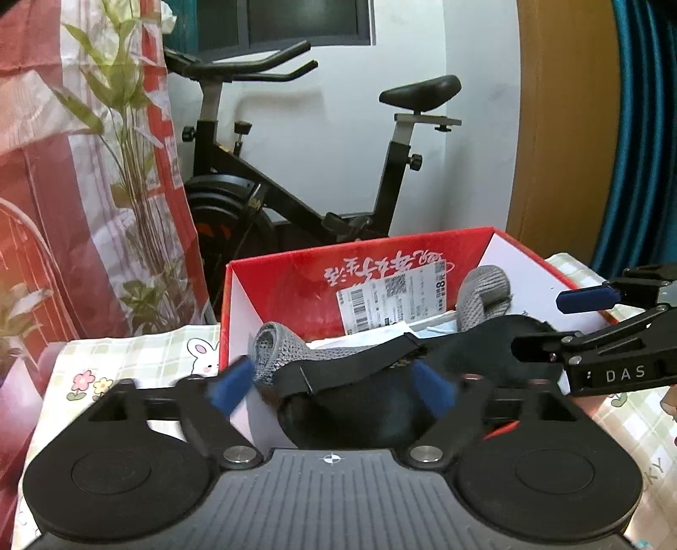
Distance of the spot at 373,72 from the lens?
approx. 964 mm
Checking: how far is the spot at 521,211 from the spot at 111,369?
approx. 849 mm
Determine the distance from the spot at 205,284 to the spot at 289,248.
approx. 312 mm
Length of the straight line joining the spot at 119,198 and the spot at 340,177?
approx. 833 mm
